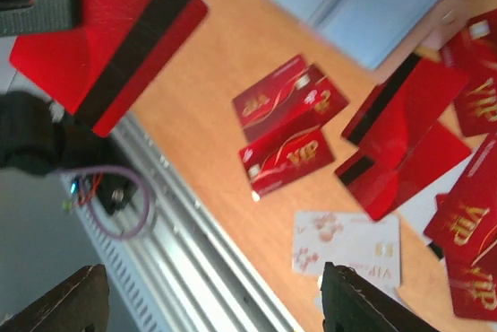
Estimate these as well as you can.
Prompt: Side offset from my fingertips to the card holder located at (366, 0)? Answer in a sentence.
Response: The TCP must translate sideways to align with the card holder located at (366, 0), by 4.9 inches right.

Prompt: Please estimate how far the card holder located at (366, 0) lies ahead of the gripper tips along its pointing axis. Answer in a sentence.
Response: The approach-axis offset between the TCP and the card holder located at (366, 0) is 9.8 inches.

